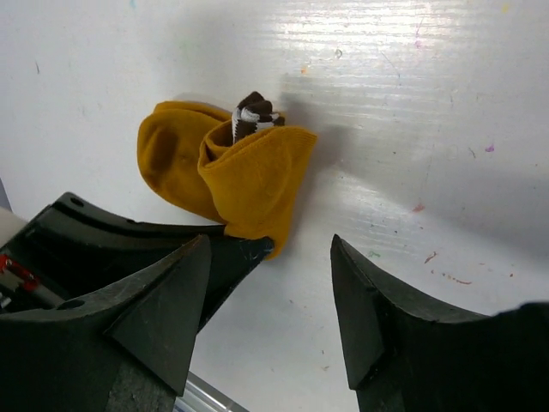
> Depth ordering question: point (124, 345) in front of point (493, 143) relative to the camera?
a: Yes b: No
a
> how about point (430, 137), is it farther than 10 inches from the camera
a: Yes b: No
b
> Guess how far point (469, 97) is from the lens.
a: 5.5 inches b: 2.8 inches c: 11.0 inches
a
